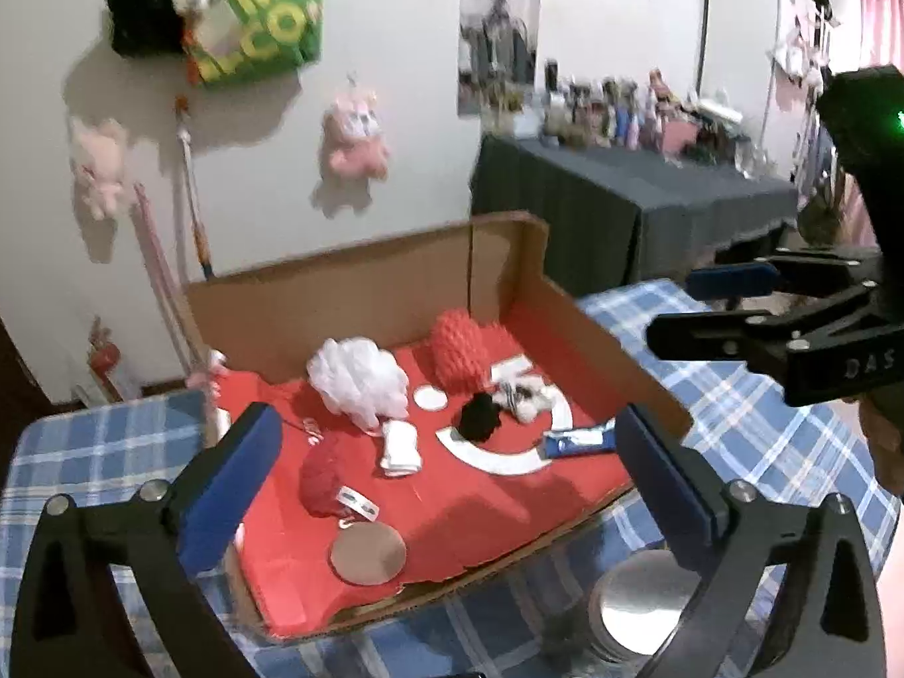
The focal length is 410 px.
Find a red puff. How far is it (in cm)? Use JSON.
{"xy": [462, 360], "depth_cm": 38.6}
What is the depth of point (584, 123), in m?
1.154
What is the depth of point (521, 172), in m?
1.140
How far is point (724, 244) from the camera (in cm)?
102.6
